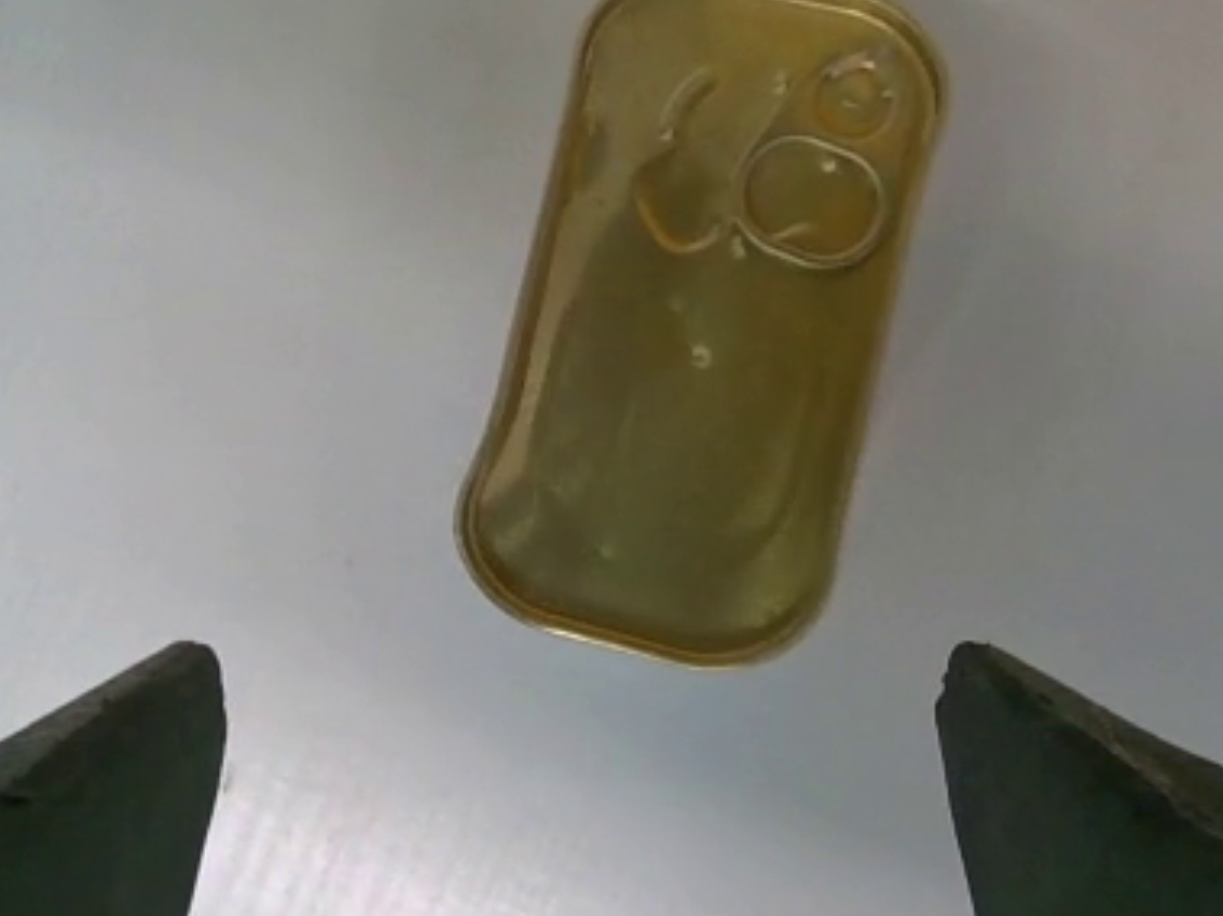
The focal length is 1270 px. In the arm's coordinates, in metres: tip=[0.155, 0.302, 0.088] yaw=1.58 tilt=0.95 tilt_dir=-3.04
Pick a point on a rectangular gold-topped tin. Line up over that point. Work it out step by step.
Rectangular gold-topped tin: at (661, 477)
Spot straight below the gripper: (607, 652)
Error right in the picture ≈ 0.007 m
Error up in the picture ≈ 0.026 m
Picture right, in the arm's axes = (cos(yaw), sin(yaw)) = (cos(1.58), sin(1.58)) = (-0.009, 1.000)
Picture up, in the arm's axes = (-sin(yaw), cos(yaw)) = (-1.000, -0.009)
Move = error right × picture right + error up × picture up = 0.007 × (-0.009, 1.000) + 0.026 × (-1.000, -0.009) = (-0.026, 0.007) m
New position = tip + move = (0.155, 0.302) + (-0.026, 0.007) = (0.129, 0.309) m
Distance to move = √((-0.026)² + 0.007²) = 0.027 m
Lined up to begin with (within 0.02 m)? 0.027 ≥ 0.02, so no
